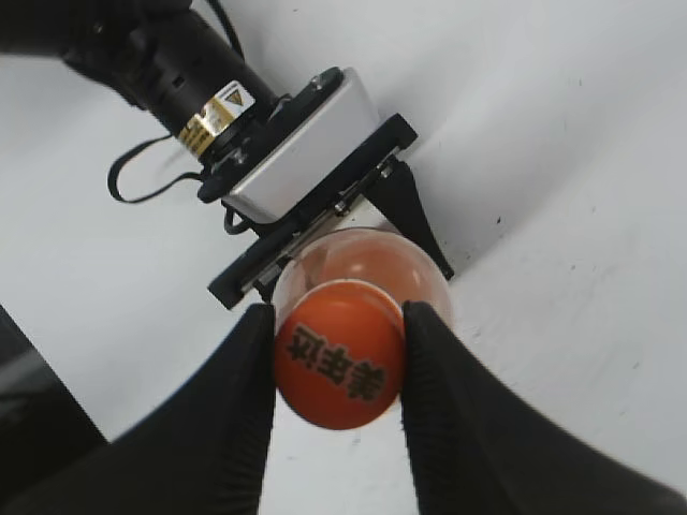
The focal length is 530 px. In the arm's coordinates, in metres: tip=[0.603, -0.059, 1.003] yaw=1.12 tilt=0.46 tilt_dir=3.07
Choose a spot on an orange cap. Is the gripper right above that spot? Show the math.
Orange cap: pixel (339, 349)
Where the gripper would land: (340, 348)
Error right in the image ≈ 0.003 m
Error up in the image ≈ 0.004 m
Image right, in the arm's axes = (cos(yaw), sin(yaw)) = (cos(1.12), sin(1.12)) = (0.436, 0.900)
Image up, in the arm's axes = (-sin(yaw), cos(yaw)) = (-0.900, 0.436)
Move = error right * image right + error up * image up = 0.003 * (0.436, 0.900) + 0.004 * (-0.900, 0.436) = (-0.002, 0.004) m
Target = tip + move = (0.603, -0.059) + (-0.002, 0.004) = (0.601, -0.055) m
Length of the move = sqrt((-0.002)^2 + 0.004^2) = 0.004 m
Lined up (within 0.02 m)? 0.004 < 0.02, so yes
